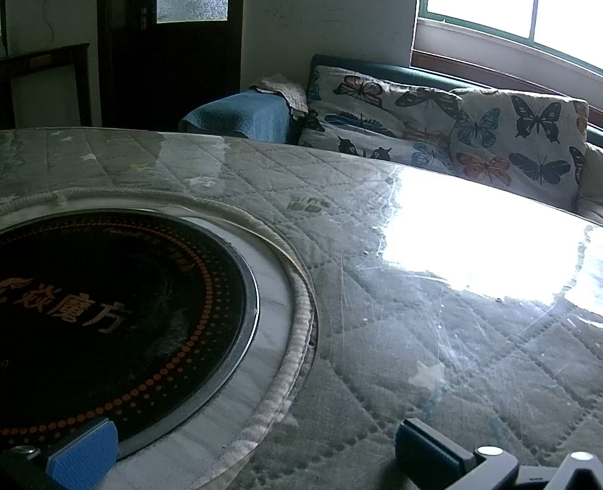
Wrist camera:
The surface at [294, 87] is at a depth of 1740 mm.
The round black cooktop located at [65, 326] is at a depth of 191 mm.
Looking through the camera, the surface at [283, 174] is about 406 mm away.
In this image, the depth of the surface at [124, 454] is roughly 131 mm.
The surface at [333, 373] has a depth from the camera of 182 mm.
